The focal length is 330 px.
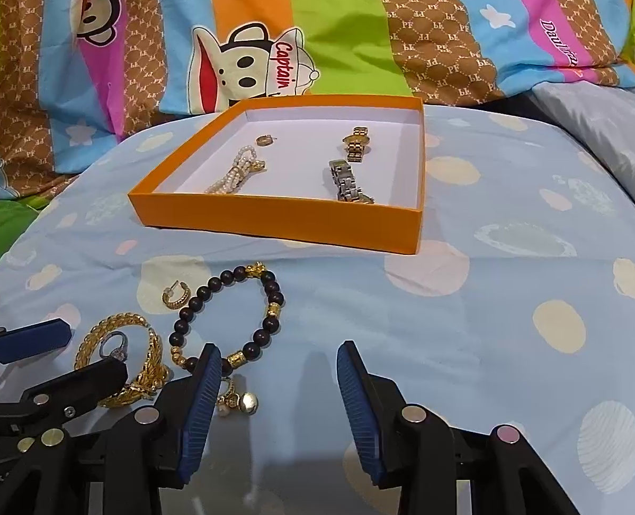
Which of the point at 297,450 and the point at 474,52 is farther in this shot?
the point at 474,52

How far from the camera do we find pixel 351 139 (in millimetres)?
277

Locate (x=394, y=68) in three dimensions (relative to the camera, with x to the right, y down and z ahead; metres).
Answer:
(0.126, -0.289, 0.434)

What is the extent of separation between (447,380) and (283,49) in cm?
51.4

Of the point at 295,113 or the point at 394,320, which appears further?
the point at 295,113

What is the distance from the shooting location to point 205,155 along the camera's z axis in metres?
0.301

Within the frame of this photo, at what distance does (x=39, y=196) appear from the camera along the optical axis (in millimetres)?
458

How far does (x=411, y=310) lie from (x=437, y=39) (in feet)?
1.535

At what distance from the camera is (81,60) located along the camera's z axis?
442 mm

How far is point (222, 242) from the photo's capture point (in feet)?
0.680

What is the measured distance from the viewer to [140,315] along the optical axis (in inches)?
6.73

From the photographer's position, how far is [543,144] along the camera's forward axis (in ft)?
0.912

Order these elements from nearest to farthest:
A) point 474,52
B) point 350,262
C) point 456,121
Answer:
point 350,262 → point 456,121 → point 474,52

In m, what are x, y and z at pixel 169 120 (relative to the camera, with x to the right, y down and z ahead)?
(-0.251, -0.244, 0.494)

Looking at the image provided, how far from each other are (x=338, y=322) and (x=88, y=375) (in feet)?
0.388

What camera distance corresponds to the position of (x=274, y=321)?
153mm

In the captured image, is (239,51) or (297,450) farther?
(239,51)

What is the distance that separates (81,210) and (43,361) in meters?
0.195

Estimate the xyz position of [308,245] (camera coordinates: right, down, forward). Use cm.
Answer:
(-0.5, -0.7, 19.6)

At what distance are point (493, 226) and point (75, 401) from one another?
0.802ft

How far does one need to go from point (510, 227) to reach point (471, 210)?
3.0 cm

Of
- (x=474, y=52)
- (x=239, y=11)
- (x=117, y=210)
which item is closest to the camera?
(x=117, y=210)

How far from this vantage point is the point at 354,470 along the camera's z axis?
10.4cm
